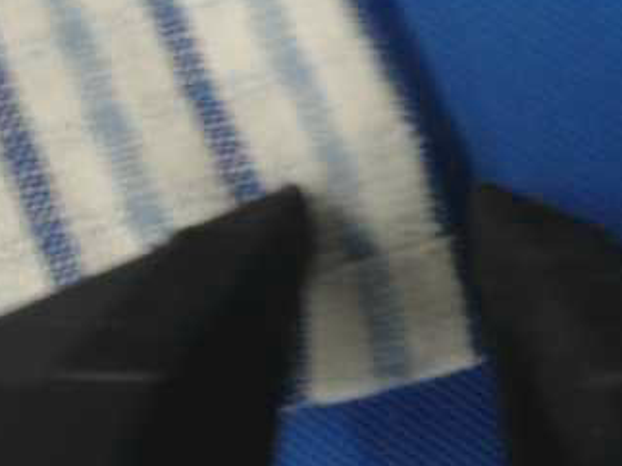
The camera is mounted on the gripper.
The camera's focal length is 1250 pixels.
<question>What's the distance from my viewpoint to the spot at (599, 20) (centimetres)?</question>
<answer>Close to 15.7 cm.</answer>
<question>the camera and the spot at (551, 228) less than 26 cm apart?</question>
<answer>yes</answer>
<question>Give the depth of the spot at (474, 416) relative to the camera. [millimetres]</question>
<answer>About 162 mm.</answer>
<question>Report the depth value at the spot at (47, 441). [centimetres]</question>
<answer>I'd estimate 7.9 cm.</answer>
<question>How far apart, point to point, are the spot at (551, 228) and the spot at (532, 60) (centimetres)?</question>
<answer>Estimated: 4.0 cm.</answer>
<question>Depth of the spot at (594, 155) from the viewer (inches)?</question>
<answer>That's 6.2 in.</answer>
